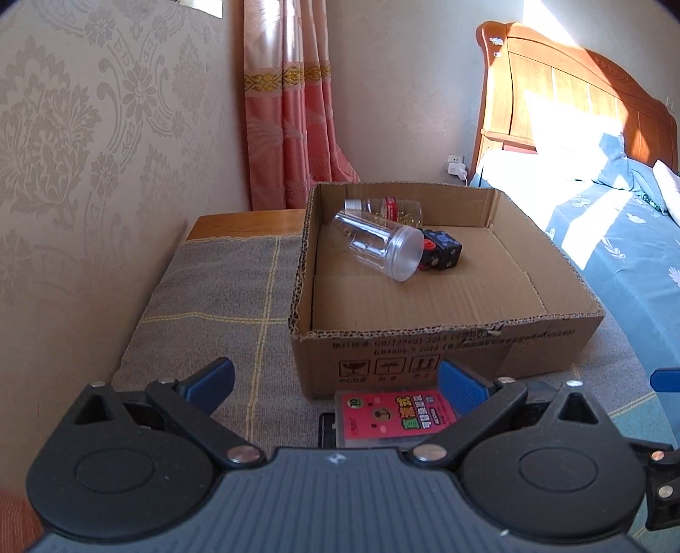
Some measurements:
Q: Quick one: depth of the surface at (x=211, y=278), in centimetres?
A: roughly 33.3 centimetres
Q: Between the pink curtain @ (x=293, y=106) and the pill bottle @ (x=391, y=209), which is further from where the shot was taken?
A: the pink curtain
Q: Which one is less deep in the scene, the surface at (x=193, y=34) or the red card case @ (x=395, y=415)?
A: the red card case @ (x=395, y=415)
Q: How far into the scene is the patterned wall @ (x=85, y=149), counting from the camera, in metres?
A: roughly 0.198 metres
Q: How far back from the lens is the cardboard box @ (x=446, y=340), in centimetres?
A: roughly 19.2 centimetres
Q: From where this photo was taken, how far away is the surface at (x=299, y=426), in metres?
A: roughly 0.219 metres
